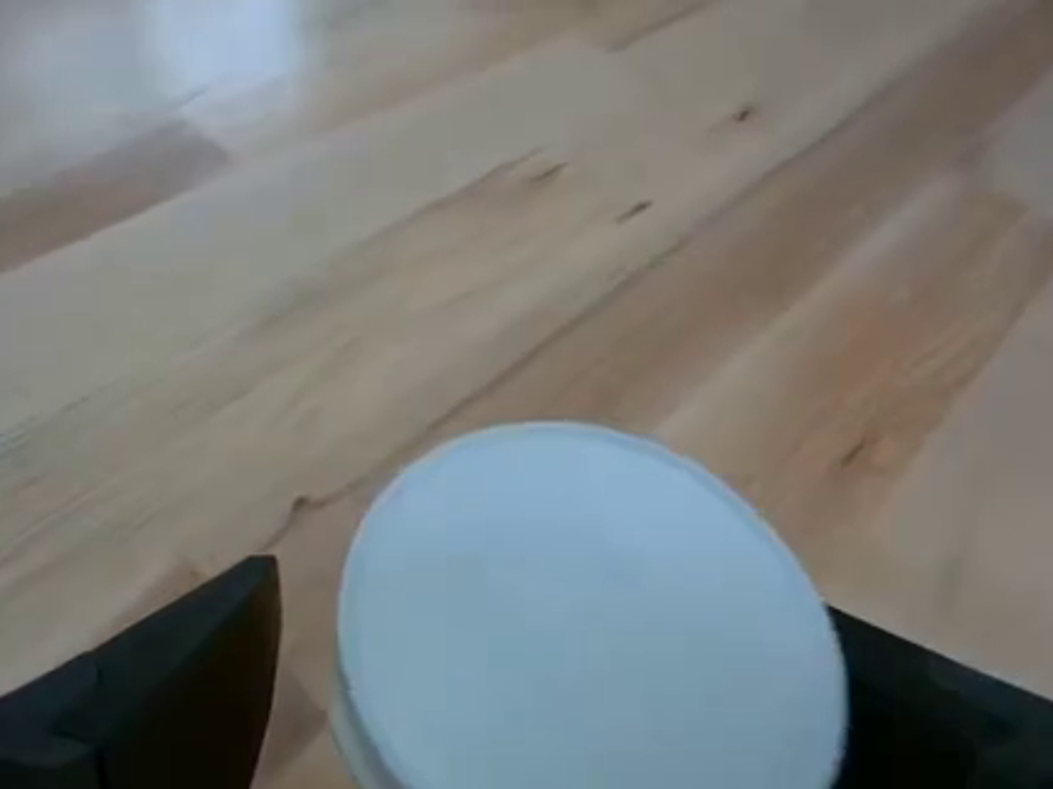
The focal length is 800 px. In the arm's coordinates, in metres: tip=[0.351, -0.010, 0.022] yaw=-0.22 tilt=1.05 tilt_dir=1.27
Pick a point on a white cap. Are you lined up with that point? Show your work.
White cap: pixel (588, 647)
Going straight down, the gripper lands at: (487, 591)
Error right in the image ≈ 0.001 m
Error up in the image ≈ -0.024 m
Image right, in the arm's axes = (cos(yaw), sin(yaw)) = (cos(-0.22), sin(-0.22)) = (0.976, -0.218)
Image up, in the arm's axes = (-sin(yaw), cos(yaw)) = (0.218, 0.976)
Move = error right * image right + error up * image up = 0.001 * (0.976, -0.218) + (-0.024) * (0.218, 0.976) = (-0.004, -0.024) m
New position = tip + move = (0.351, -0.010) + (-0.004, -0.024) = (0.347, -0.034) m
Distance to move = sqrt((-0.004)^2 + (-0.024)^2) = 0.024 m
Lined up (within 0.02 m)? 0.024 >= 0.02, so no
